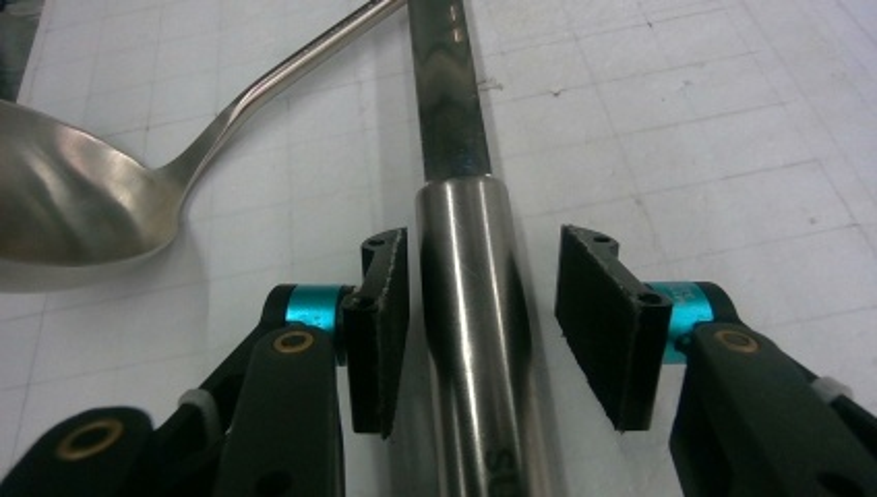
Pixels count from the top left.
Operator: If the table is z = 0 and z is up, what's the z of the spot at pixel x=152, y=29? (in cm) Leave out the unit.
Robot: 0.0
